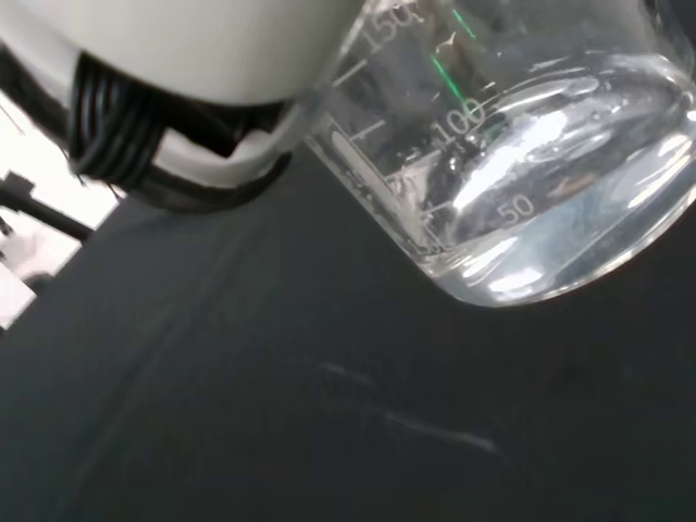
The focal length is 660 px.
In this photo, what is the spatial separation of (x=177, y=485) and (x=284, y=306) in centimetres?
12.3

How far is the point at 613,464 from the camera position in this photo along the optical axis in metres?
0.23

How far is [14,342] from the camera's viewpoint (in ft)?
1.87

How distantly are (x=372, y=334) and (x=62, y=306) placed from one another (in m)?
0.35

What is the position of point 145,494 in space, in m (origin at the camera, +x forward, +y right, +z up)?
(0.342, -0.105, -0.119)

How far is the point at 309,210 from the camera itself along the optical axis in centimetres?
49.4

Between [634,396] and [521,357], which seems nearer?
[634,396]

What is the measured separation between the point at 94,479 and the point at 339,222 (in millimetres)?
218

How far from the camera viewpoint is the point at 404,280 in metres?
0.37

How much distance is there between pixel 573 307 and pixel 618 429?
67 millimetres

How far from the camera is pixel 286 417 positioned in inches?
13.15

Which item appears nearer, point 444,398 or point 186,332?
point 444,398

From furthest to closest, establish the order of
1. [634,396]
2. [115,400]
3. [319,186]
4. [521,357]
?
1. [319,186]
2. [115,400]
3. [521,357]
4. [634,396]

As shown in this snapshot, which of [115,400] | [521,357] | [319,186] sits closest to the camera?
[521,357]

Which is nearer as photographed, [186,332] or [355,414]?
[355,414]

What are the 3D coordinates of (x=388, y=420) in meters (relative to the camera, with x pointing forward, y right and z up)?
(0.300, 0.017, -0.072)

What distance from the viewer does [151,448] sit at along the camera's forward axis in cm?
36.8

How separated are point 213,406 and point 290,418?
6.0 cm

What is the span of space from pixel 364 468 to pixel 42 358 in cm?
33.9

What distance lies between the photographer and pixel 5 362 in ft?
1.80

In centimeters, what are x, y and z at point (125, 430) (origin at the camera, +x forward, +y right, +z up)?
(39.4, -13.2, -9.9)

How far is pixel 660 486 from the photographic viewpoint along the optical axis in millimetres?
222

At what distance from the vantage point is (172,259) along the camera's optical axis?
21.52 inches
